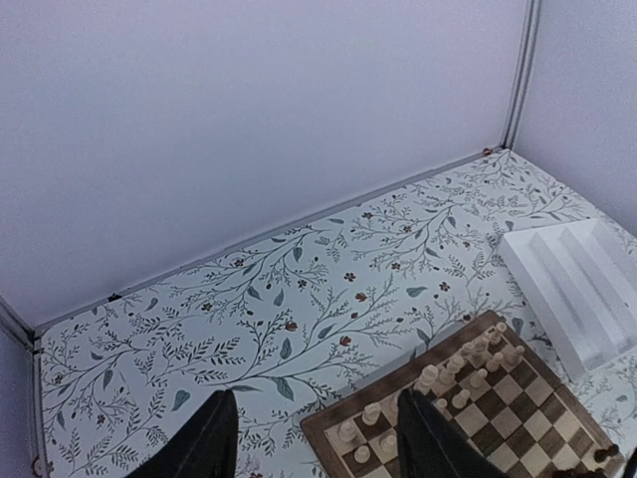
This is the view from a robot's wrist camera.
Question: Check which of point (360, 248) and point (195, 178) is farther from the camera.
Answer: Point (360, 248).

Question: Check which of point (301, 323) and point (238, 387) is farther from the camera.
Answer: Point (301, 323).

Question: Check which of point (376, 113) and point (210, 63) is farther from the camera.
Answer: Point (376, 113).

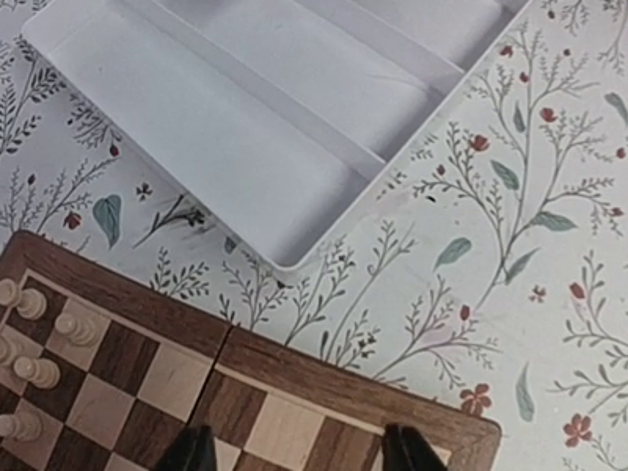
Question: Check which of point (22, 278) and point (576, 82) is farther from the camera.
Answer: Point (576, 82).

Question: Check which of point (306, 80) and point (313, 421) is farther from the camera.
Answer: Point (306, 80).

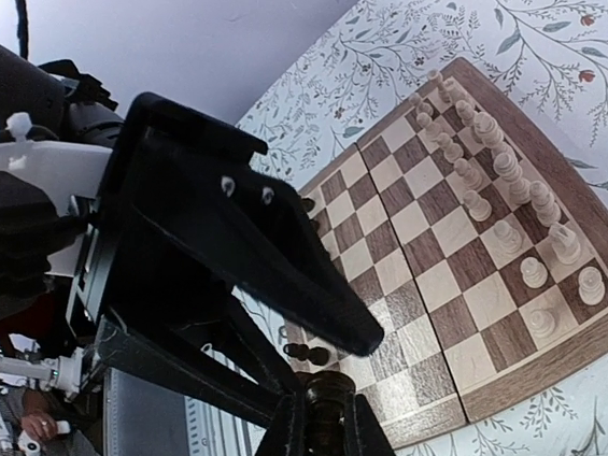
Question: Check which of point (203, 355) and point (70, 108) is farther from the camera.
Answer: Point (70, 108).

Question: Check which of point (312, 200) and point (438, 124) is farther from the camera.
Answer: Point (312, 200).

